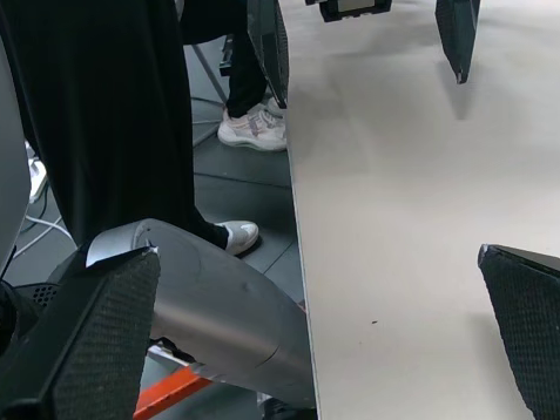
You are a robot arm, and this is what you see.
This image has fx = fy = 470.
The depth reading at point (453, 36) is 21 centimetres.
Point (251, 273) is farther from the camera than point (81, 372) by 35 centimetres.
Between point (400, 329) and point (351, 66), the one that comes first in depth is point (400, 329).
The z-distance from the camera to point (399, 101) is 22 centimetres.
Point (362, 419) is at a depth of 12 centimetres.
